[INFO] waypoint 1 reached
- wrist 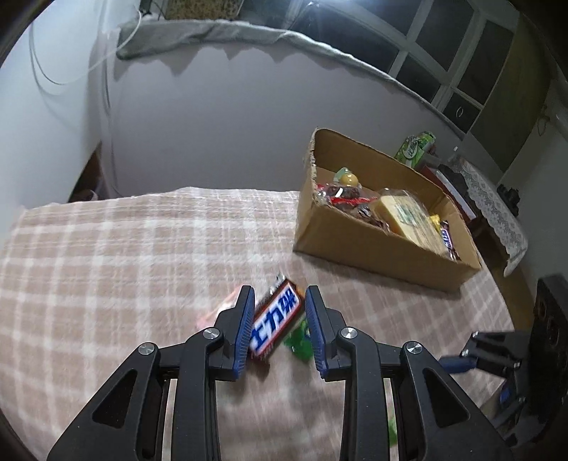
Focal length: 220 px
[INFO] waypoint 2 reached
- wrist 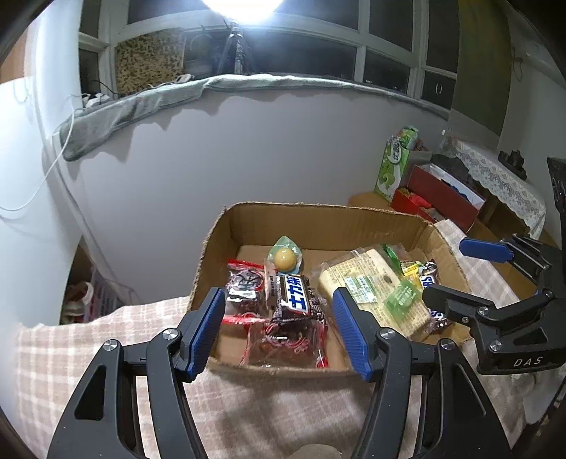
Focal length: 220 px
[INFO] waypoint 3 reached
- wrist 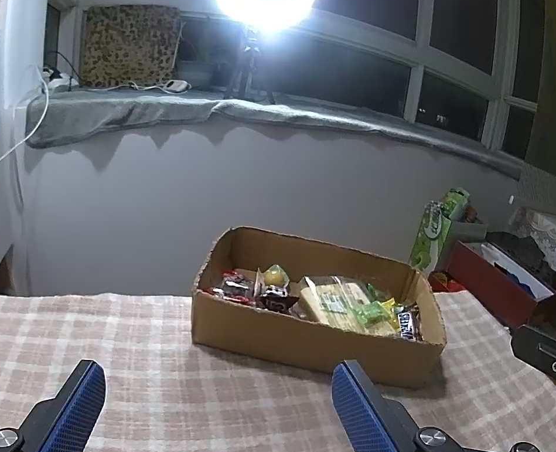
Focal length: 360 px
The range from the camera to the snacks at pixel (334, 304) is 384 mm.
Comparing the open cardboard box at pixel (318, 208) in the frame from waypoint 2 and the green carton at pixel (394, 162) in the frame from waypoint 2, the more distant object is the green carton.
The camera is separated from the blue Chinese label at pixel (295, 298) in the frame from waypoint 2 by 171 mm.
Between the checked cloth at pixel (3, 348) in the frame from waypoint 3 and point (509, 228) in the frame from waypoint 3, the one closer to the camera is the checked cloth at pixel (3, 348) in the frame from waypoint 3.
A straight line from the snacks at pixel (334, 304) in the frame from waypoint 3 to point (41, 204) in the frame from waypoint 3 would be 665 mm long.
